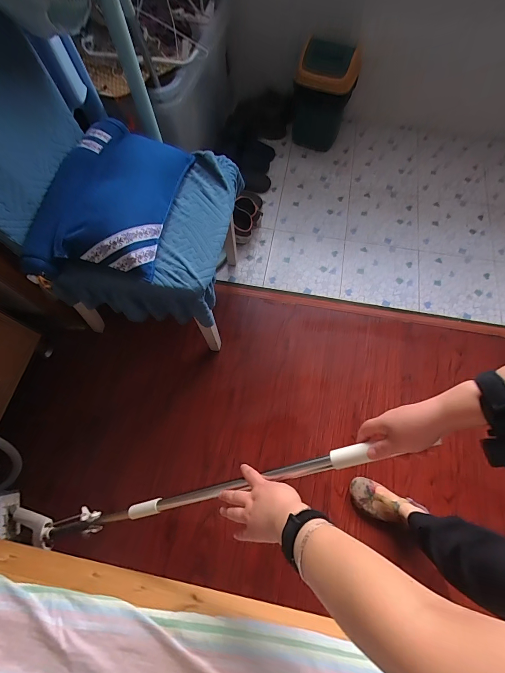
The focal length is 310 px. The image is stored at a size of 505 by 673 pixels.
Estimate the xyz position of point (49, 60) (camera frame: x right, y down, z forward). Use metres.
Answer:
(-0.520, -0.709, 0.805)

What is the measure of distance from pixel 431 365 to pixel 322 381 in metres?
0.39

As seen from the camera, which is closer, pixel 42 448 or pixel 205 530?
pixel 205 530

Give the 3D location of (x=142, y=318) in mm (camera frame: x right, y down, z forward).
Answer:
(-304, -49, 864)

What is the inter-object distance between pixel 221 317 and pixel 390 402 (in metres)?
0.67

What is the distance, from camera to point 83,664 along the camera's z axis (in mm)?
493

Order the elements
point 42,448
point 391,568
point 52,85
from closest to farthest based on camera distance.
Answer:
point 391,568 → point 52,85 → point 42,448

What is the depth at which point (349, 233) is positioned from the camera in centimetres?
136.8

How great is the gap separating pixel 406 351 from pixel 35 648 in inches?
46.68

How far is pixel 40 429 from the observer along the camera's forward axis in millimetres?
1168

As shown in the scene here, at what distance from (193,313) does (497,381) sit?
2.129 ft

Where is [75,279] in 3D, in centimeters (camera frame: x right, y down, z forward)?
(-44.8, -14.4, 79.1)

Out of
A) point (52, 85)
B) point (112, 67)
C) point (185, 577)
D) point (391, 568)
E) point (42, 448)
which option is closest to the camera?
point (391, 568)

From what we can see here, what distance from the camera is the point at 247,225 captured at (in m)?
1.35

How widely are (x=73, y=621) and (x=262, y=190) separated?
62.59 inches

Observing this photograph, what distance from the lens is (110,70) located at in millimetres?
1046

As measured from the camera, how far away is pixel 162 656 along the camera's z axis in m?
0.50

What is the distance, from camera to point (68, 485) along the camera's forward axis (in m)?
1.17

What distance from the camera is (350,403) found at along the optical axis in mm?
1105

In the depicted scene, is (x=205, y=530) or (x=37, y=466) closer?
(x=205, y=530)

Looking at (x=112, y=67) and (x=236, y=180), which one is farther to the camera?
(x=112, y=67)

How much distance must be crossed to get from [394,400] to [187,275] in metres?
0.82

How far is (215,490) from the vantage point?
1.859 ft
